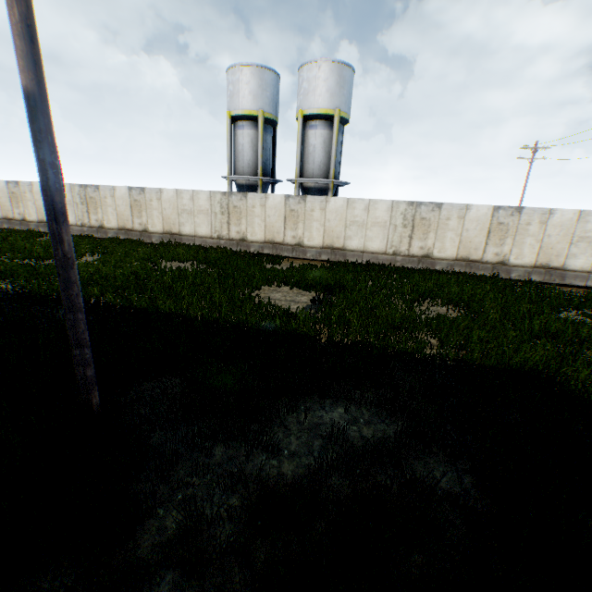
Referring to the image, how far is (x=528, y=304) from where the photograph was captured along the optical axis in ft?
34.6

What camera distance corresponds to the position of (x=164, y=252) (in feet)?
52.7

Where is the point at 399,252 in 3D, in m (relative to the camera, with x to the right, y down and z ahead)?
(5.83, -2.43, 16.72)

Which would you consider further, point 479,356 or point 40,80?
point 479,356

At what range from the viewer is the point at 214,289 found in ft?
33.6

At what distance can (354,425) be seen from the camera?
4.75m

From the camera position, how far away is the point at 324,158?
2217 centimetres

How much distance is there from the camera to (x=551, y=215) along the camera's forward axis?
14.5 meters

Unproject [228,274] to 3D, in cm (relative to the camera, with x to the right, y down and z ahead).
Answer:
(-278, -90, 1229)

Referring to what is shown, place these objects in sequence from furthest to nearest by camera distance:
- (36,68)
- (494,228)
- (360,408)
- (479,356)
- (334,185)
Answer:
1. (334,185)
2. (494,228)
3. (479,356)
4. (360,408)
5. (36,68)

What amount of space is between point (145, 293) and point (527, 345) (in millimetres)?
10932

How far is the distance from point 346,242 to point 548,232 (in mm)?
9953

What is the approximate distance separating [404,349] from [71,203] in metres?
25.1

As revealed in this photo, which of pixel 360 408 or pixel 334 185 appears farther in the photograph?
pixel 334 185

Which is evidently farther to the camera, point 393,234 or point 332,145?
point 332,145

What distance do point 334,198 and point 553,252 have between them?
37.5 ft

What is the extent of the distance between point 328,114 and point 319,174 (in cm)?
396

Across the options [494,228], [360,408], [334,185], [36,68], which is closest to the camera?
[36,68]

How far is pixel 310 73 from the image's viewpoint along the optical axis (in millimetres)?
20484

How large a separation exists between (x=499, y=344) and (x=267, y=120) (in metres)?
22.7

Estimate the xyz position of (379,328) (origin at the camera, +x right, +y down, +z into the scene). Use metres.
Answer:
(2.28, 0.89, 8.05)

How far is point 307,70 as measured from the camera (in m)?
20.6

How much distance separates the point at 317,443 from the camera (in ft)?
14.3
